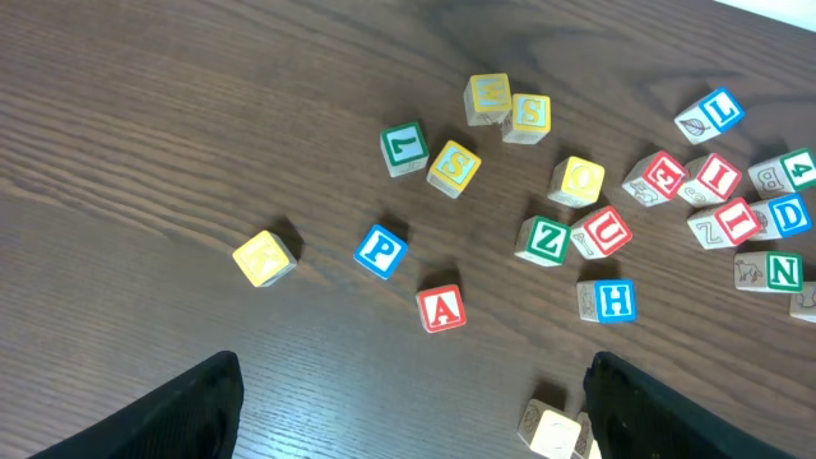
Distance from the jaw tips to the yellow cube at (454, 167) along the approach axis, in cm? 23.3
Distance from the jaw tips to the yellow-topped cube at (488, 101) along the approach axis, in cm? 26.4
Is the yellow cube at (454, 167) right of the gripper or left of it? right
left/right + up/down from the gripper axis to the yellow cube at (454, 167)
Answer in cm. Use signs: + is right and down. +3.3, +2.4
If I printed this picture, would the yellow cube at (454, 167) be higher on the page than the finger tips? yes
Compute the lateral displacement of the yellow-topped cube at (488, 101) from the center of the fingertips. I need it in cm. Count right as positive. +6.1
